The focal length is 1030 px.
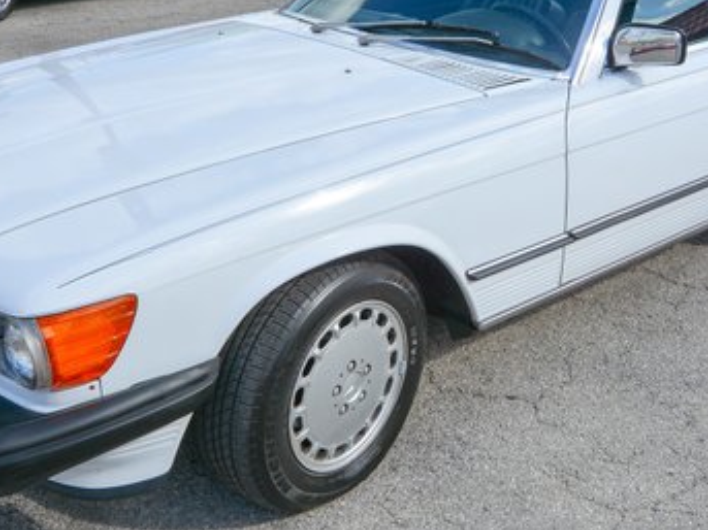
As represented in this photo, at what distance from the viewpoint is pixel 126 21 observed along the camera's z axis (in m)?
9.57

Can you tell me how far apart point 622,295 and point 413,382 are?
145cm

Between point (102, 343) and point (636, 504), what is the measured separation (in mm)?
1546

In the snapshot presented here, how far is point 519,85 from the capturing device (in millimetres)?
3153

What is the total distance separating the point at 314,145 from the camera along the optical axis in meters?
2.77

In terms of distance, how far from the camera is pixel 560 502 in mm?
2940

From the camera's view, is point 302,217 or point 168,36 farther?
point 168,36

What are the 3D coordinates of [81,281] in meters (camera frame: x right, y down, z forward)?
(-0.58, 0.03, 2.30)

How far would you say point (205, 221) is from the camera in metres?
2.44

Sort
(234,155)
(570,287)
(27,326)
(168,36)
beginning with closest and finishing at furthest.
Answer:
(27,326), (234,155), (570,287), (168,36)

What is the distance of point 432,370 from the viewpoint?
3.64m

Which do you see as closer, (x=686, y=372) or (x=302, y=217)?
(x=302, y=217)

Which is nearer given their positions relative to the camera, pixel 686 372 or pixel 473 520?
pixel 473 520

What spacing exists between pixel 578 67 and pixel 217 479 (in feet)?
5.42

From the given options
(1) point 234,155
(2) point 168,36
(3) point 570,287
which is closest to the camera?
(1) point 234,155

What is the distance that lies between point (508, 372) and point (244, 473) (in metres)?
1.23

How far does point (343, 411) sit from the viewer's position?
2.87 metres

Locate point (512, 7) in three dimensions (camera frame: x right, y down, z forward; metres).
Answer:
(0.56, -0.91, 3.53)

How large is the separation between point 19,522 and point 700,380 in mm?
2183

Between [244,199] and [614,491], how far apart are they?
4.51ft

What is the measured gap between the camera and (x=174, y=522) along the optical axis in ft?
9.60

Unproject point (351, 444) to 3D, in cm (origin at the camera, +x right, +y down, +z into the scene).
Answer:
(0, 50, 296)

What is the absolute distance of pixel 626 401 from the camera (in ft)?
11.2
